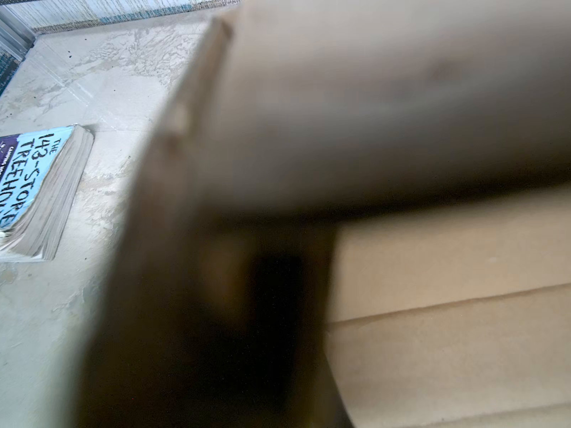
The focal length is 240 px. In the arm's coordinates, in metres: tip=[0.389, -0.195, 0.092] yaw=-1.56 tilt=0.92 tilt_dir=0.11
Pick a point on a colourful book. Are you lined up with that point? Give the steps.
Colourful book: pixel (19, 192)
Where the gripper would land if lowered vertically: (311, 338)
Offset right in the image ≈ -0.256 m
Offset up in the image ≈ 0.111 m
Image right, in the arm's axes = (cos(yaw), sin(yaw)) = (cos(-1.56), sin(-1.56)) = (0.011, -1.000)
Image up, in the arm's axes = (-sin(yaw), cos(yaw)) = (1.000, 0.011)
Move = offset right × image right + offset up × image up = -0.256 × (0.011, -1.000) + 0.111 × (1.000, 0.011) = (0.108, 0.257) m
Goal = tip + move = (0.389, -0.195) + (0.108, 0.257) = (0.497, 0.062) m
Length of the move = √(0.108² + 0.257²) = 0.279 m
Lined up (within 0.02 m)? 0.279 ≥ 0.02, so no
